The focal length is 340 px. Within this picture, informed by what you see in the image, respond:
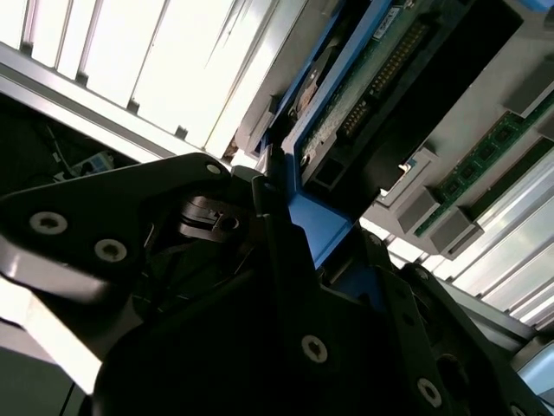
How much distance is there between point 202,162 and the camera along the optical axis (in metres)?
0.113

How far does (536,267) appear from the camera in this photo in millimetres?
315

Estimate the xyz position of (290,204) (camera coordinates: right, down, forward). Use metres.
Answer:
(0.005, 0.000, 0.117)

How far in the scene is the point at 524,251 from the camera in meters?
0.307

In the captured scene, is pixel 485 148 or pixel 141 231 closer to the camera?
pixel 141 231

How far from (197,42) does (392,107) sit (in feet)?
0.599

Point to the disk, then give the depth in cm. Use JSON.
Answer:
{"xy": [380, 79], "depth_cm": 10.2}

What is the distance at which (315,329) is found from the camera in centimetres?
6.8

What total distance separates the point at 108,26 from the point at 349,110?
0.206m

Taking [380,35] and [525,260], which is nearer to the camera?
[380,35]

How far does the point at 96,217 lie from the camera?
0.072 meters

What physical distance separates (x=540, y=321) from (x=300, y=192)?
0.376 m

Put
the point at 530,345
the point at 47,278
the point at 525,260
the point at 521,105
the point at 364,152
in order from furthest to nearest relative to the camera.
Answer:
the point at 530,345, the point at 525,260, the point at 521,105, the point at 364,152, the point at 47,278

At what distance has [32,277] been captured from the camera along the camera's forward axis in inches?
2.45

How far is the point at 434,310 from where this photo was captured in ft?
0.356

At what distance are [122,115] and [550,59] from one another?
30.3 centimetres

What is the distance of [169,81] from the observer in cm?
24.8

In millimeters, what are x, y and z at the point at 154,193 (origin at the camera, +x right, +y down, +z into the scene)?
(-31, -3, 88)
